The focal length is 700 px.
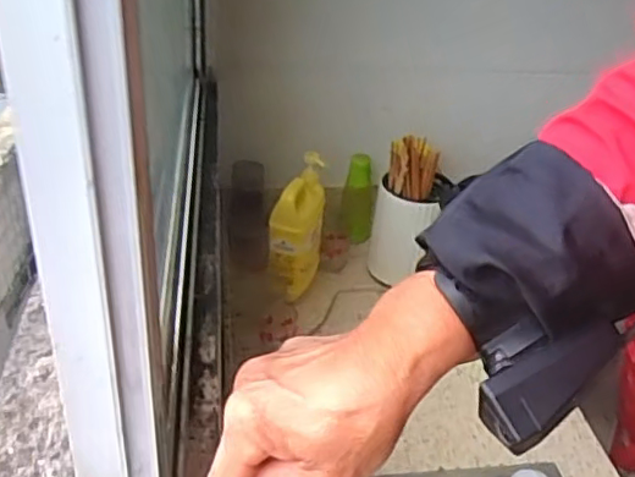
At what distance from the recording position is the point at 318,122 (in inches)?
61.57

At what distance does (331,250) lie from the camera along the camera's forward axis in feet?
4.874

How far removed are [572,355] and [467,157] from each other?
60.56 inches

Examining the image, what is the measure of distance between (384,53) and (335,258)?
460mm

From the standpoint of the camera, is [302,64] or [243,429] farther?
[302,64]

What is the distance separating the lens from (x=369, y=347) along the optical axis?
308mm

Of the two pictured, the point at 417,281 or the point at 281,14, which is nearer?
the point at 417,281

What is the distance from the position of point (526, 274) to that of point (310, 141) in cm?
132.8

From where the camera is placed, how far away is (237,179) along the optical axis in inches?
57.36

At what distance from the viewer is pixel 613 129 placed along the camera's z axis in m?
0.299

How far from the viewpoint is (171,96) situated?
1063mm

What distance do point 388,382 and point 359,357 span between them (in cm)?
1.8

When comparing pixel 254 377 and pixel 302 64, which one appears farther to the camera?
pixel 302 64

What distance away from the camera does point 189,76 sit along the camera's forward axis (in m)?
1.074

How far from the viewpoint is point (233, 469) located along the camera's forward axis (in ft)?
1.036

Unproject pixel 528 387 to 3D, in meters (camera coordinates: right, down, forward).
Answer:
(0.091, 0.064, 0.298)

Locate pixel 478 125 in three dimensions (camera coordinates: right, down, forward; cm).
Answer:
(40.7, -28.6, 175.1)

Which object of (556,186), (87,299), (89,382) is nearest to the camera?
(556,186)

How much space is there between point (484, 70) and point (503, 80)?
69mm

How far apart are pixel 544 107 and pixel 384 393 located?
5.390ft

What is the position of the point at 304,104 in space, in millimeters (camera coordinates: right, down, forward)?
(-28, -291, 1525)

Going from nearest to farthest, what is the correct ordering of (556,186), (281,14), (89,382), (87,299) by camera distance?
(556,186)
(87,299)
(89,382)
(281,14)

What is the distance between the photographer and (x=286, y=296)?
52.20 inches
